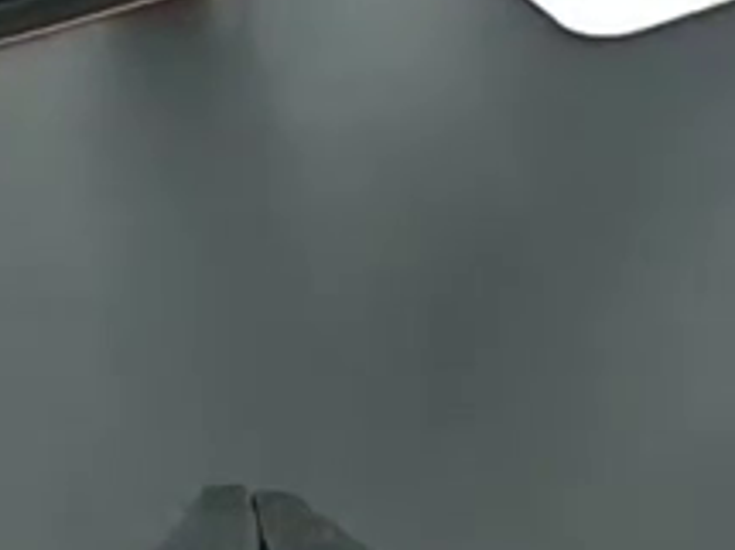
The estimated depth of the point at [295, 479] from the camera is 35 cm.
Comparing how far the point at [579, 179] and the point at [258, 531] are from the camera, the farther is the point at [579, 179].
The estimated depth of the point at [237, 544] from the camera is 9 cm.
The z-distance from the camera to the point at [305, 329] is 40 cm.
